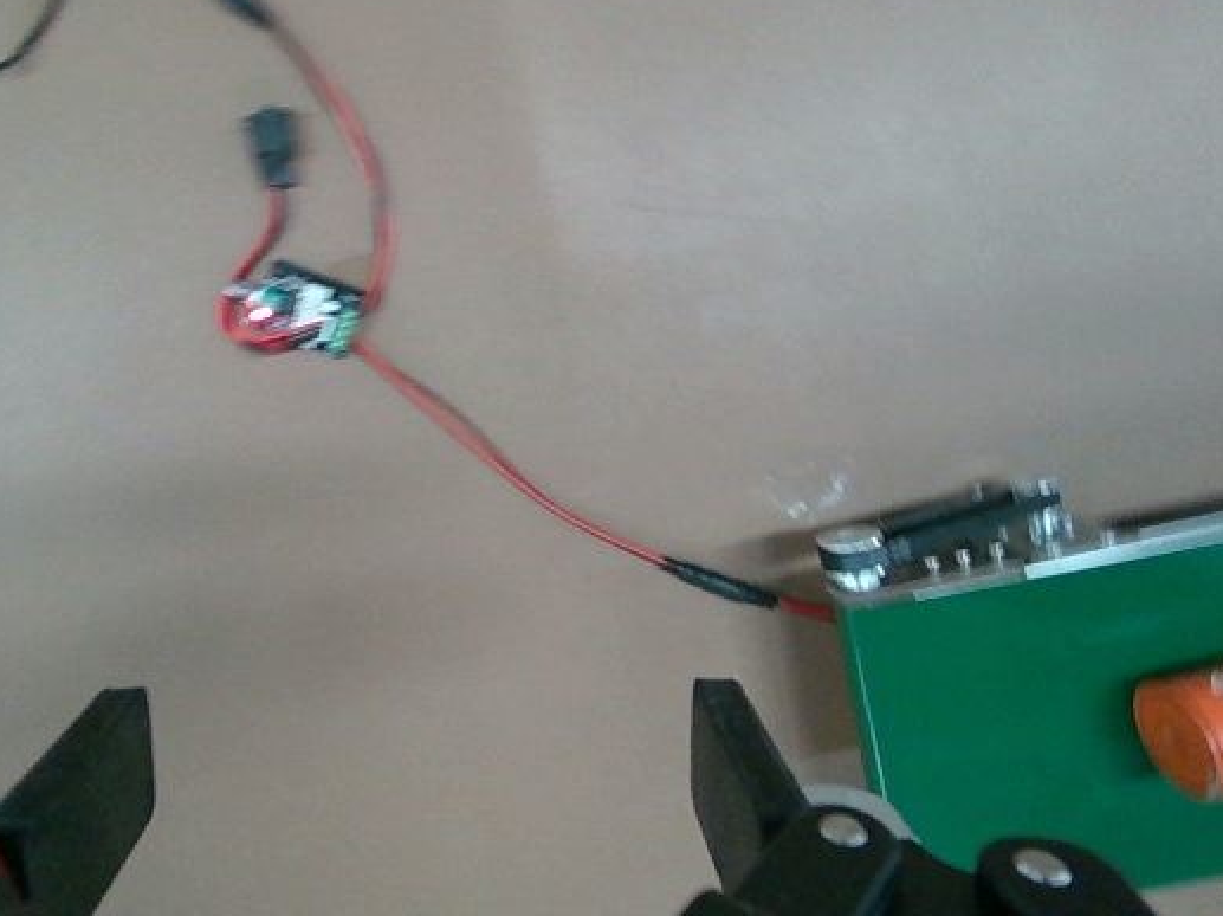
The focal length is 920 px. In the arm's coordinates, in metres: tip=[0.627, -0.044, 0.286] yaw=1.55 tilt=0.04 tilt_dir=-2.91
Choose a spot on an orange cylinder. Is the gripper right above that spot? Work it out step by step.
Orange cylinder: at (1183, 713)
Where the gripper would land: (471, 452)
Gap right in the picture ≈ 0.295 m
Gap up in the picture ≈ -0.099 m
Picture right, in the arm's axes = (cos(yaw), sin(yaw)) = (cos(1.55), sin(1.55)) = (0.021, 1.000)
Picture up, in the arm's axes = (-sin(yaw), cos(yaw)) = (-1.000, 0.021)
Move = gap right · picture right + gap up · picture up = 0.295 · (0.021, 1.000) + (-0.099) · (-1.000, 0.021) = (0.105, 0.293) m
Target = tip + move = (0.627, -0.044) + (0.105, 0.293) = (0.732, 0.249) m
Length of the move = √(0.105² + 0.293²) = 0.311 m
Lined up (within 0.02 m)? 0.311 ≥ 0.02, so no
